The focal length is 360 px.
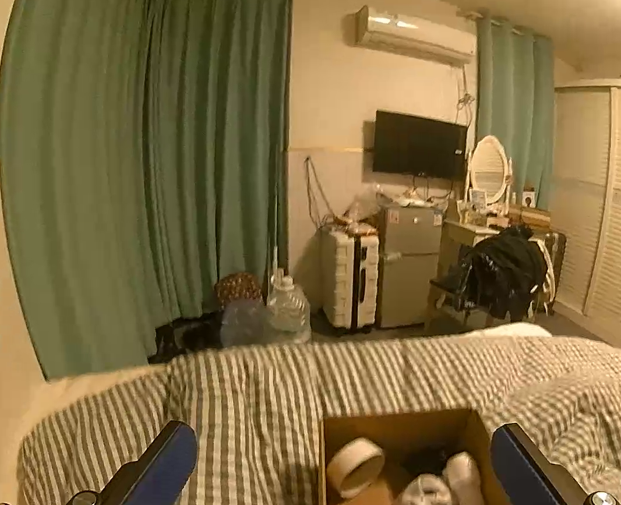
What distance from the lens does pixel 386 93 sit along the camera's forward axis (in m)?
2.348

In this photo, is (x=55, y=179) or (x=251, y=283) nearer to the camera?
(x=55, y=179)

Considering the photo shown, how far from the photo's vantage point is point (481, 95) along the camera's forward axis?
2.425 m

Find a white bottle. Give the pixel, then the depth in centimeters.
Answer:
[466, 485], 34.7 centimeters

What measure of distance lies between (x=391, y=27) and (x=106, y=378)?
2501 mm

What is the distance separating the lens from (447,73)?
2.383 metres

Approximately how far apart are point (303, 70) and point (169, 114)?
917mm

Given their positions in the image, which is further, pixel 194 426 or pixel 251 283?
pixel 251 283

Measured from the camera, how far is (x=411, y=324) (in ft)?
7.592

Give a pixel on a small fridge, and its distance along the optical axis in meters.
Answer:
(409, 265), 2.223 meters

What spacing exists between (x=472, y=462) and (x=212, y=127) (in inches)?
92.37

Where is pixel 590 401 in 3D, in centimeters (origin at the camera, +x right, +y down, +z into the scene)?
(50.4, 24.2, 45.6)

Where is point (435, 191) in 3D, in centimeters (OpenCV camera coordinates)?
(91.1, -48.1, 254.3)

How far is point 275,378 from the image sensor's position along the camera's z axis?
0.582m

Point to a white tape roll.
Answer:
(355,466)

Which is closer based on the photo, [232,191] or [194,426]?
[194,426]

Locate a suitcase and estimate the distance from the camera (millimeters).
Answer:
[351, 280], 2129 millimeters

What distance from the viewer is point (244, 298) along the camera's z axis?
227.8cm

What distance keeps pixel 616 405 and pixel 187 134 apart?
247.3 cm

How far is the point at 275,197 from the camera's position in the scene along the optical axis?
2.436 metres

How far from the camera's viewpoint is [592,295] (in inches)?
87.63
